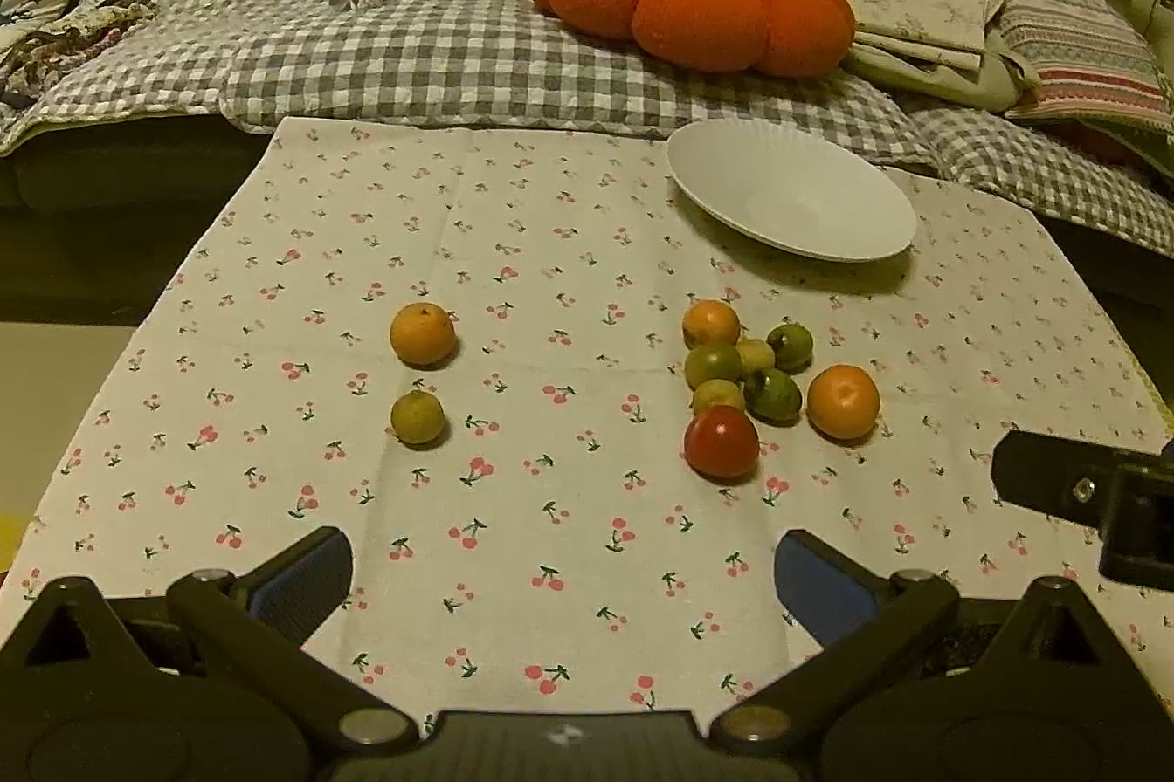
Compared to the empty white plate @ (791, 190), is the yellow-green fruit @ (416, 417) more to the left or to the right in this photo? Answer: left
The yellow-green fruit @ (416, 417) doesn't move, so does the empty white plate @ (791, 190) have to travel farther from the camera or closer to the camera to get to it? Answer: closer
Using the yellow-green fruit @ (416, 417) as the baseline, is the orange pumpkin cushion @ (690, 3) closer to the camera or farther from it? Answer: farther
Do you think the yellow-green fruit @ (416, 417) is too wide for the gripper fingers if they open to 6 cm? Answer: nope
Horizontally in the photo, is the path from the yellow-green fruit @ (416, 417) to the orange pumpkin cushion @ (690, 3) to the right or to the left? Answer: right
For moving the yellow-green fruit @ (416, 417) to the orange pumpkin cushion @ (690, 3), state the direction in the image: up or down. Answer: up
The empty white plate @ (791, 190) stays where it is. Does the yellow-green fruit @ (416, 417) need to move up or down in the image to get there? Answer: up
